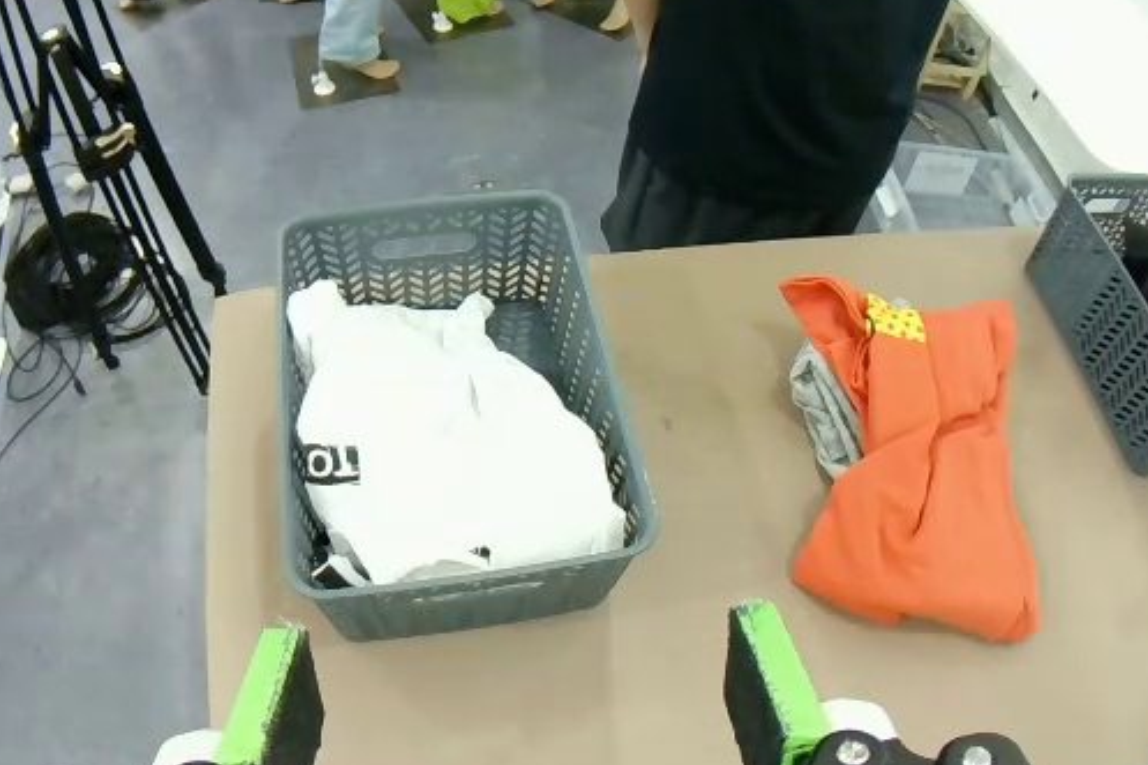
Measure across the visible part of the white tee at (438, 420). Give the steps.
Actual span: about 17.9 cm
Edges: (295, 440), (561, 404)
Span in the image = sqrt((561 - 295)^2 + (440 - 404)^2) = 268 px
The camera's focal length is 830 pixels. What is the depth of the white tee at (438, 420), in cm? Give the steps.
Depth = focal length * actual span / span in the image = 830 * 17.9 / 268 = 55.4 cm
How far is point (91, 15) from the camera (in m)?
2.515
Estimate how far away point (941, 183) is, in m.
2.127
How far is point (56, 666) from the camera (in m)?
1.335
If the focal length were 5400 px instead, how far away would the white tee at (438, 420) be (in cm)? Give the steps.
Depth = focal length * actual span / span in the image = 5400 * 17.9 / 268 = 360.7 cm
